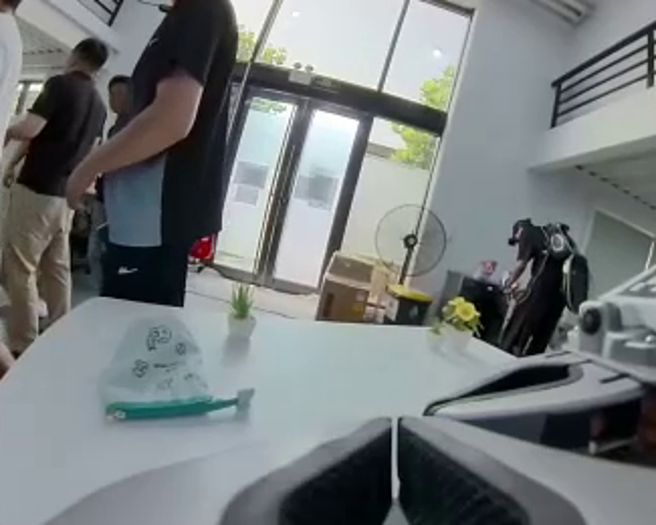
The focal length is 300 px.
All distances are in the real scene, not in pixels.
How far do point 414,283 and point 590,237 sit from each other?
2800mm

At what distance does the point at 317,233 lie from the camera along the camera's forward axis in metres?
3.782

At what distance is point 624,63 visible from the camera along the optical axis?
6.202ft

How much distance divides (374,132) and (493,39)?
205.7 cm

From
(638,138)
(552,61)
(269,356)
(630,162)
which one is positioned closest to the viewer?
(269,356)

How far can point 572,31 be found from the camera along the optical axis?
2.777 metres

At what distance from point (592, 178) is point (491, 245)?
200.7 centimetres

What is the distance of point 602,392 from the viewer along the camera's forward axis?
9.4cm

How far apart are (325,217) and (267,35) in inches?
100.04

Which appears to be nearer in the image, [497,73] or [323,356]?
[323,356]

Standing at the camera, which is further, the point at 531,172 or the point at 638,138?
the point at 531,172

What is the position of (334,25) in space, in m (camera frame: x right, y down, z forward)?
(-0.041, -3.095, 3.450)

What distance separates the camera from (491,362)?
77.2 cm

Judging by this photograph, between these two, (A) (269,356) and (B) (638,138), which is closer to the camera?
(A) (269,356)

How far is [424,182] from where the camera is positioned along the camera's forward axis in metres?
3.616

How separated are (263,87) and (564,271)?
3.917 metres

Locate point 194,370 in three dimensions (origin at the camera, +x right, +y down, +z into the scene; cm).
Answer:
(-20.2, 15.7, 43.5)

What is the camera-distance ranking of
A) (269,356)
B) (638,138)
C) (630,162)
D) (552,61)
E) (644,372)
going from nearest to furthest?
(644,372) → (269,356) → (638,138) → (630,162) → (552,61)

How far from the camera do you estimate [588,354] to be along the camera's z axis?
136 mm

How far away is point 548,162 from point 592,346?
391.3 centimetres

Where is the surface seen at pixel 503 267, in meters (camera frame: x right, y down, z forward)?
(2.144, 0.054, 3.331)

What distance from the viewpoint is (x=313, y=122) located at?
365.9 cm

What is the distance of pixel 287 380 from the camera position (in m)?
0.524
